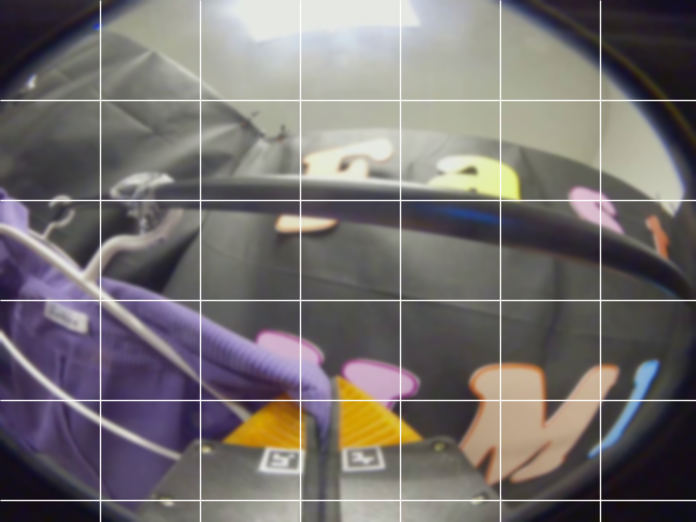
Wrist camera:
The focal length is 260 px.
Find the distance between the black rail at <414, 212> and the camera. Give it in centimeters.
approx. 7.8 centimeters
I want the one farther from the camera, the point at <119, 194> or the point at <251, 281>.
the point at <251, 281>
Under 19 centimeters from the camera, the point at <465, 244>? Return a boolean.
false
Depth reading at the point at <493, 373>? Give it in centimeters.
approx. 27.9 centimeters
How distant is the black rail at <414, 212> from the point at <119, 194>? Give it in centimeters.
approx. 18.0 centimeters
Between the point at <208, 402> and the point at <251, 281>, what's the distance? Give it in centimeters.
approx. 40.5 centimeters
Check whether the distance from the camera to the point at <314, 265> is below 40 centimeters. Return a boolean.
false
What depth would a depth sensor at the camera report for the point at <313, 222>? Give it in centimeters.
approx. 54.5 centimeters
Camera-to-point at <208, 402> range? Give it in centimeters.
approx. 11.1 centimeters
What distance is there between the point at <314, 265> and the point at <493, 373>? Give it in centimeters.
approx. 38.0 centimeters
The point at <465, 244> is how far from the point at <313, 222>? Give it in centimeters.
approx. 32.0 centimeters
